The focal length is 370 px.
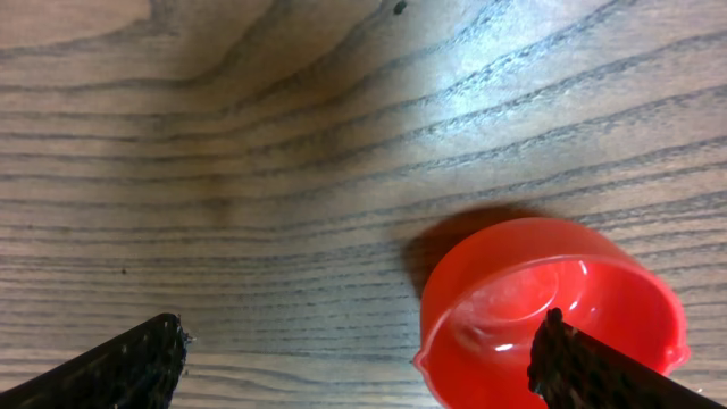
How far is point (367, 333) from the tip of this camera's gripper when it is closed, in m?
0.04

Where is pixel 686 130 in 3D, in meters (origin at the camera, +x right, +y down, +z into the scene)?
(0.093, -0.022, 0.106)

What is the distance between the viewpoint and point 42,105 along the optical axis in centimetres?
11.2

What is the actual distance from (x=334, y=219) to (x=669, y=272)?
0.11m

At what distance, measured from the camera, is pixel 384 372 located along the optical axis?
0.14 metres

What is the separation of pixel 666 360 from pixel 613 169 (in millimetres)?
53

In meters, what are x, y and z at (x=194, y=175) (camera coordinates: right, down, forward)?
(-0.054, -0.009, 0.117)

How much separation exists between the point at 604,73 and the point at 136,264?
160mm

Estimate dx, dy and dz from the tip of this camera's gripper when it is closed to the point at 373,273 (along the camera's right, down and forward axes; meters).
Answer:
(0.004, -0.011, 0.030)

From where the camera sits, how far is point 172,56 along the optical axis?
0.346 ft

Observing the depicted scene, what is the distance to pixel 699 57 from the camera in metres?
0.10

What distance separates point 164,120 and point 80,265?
65 millimetres

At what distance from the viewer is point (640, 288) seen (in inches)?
3.89

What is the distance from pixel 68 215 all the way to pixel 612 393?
0.524ft

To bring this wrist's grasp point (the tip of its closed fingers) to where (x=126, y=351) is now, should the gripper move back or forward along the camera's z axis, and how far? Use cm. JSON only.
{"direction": "back", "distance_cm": 2.2}

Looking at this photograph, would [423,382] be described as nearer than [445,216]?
No

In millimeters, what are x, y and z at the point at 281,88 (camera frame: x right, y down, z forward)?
(-24, -34, 107)

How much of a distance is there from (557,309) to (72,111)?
0.16 m

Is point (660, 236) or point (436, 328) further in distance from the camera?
point (660, 236)

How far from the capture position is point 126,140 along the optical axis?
11.4cm

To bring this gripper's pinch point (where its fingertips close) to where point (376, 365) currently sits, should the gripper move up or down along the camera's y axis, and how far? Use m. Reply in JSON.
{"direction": "down", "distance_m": 0.026}

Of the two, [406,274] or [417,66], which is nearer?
[417,66]

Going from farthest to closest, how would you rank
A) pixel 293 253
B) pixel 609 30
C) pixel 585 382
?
pixel 293 253 > pixel 609 30 > pixel 585 382

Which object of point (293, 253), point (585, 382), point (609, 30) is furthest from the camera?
point (293, 253)

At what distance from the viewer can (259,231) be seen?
12.2 centimetres

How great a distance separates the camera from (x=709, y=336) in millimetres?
127

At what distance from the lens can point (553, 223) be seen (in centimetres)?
10.3
